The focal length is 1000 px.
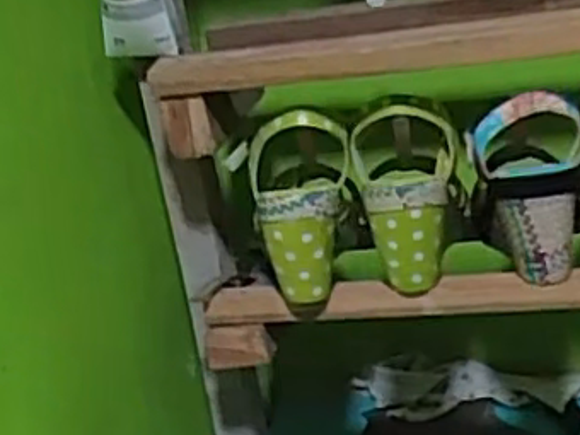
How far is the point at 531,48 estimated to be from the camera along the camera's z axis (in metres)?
0.684

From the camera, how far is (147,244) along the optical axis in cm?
81.6

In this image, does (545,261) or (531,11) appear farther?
(531,11)

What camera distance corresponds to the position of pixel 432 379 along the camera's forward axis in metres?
1.083

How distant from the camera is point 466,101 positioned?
0.950m

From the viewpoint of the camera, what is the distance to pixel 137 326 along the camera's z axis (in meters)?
0.801

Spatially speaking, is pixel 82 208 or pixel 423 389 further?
pixel 423 389

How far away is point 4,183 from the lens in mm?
634

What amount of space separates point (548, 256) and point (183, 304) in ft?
1.038

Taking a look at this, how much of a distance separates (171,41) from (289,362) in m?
0.476

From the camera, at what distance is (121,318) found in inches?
30.73

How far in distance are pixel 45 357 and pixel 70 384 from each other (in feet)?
0.119

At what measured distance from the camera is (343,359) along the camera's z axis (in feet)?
3.646

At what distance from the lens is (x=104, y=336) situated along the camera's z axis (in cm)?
75.9

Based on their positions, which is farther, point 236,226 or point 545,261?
point 236,226

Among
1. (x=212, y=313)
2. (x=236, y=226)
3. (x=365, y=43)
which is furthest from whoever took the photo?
(x=236, y=226)

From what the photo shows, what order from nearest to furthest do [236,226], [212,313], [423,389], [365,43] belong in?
[365,43]
[212,313]
[236,226]
[423,389]

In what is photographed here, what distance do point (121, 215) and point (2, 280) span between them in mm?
158

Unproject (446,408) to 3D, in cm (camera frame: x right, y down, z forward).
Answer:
(16.4, 20.0, 104.9)

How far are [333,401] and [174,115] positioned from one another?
1.614 feet

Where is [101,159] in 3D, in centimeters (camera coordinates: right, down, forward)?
(-14.4, -4.4, 76.7)

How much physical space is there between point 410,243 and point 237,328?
0.516ft

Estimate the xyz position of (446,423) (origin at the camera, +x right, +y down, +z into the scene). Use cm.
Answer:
(15.8, 20.9, 101.5)
